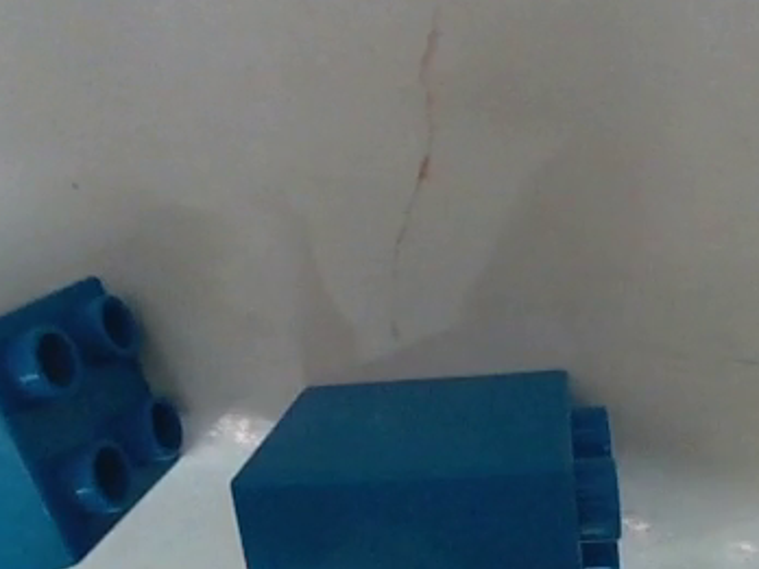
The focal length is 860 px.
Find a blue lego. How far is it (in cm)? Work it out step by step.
Position in the image: (430, 524)
Endpoints: (247, 566), (615, 541)
Size in the image = √((615 − 247)² + (566 − 541)²) = 369 px
Physical size ≈ 4.2 cm
Depth = focal length × physical size / size in the image = 860 × 4.2 / 369 = 9.8 cm
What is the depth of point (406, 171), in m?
0.12
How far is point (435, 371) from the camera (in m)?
0.12
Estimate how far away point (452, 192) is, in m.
0.12
